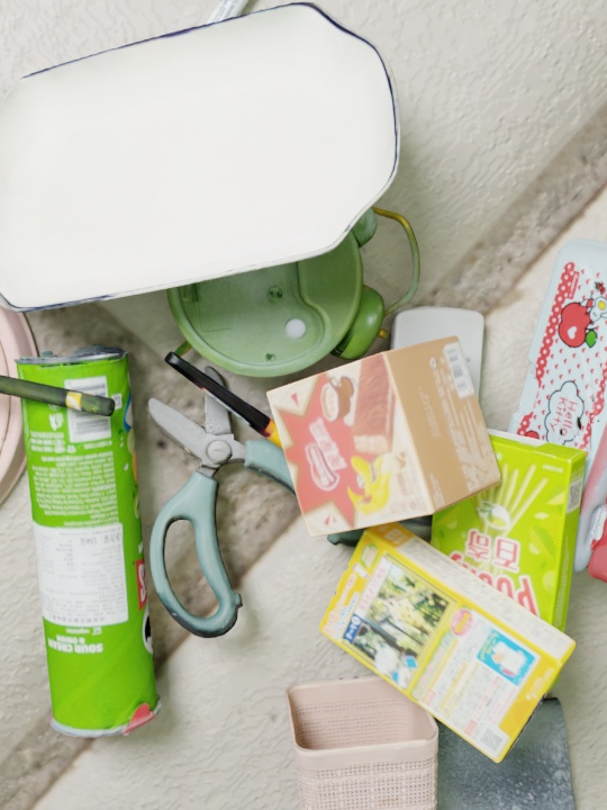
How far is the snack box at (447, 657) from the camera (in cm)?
63.7
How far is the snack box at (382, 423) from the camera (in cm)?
60.9
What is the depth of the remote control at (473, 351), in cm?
66.6
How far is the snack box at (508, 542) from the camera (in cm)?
63.6
